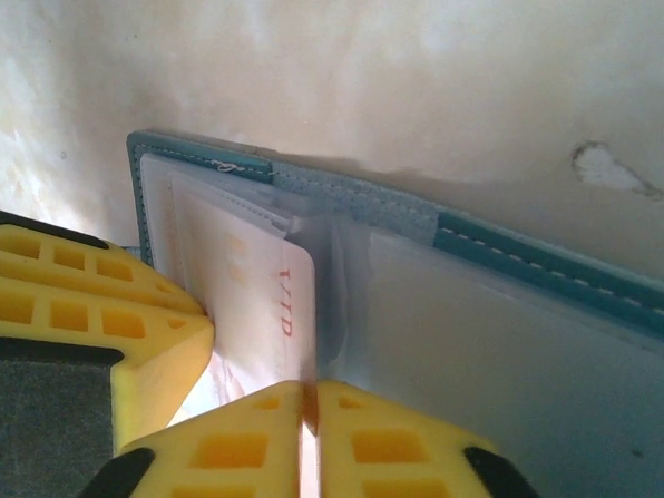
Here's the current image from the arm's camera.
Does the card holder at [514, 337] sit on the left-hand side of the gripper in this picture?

No.

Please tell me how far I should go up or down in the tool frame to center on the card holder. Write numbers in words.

Up by one inch.

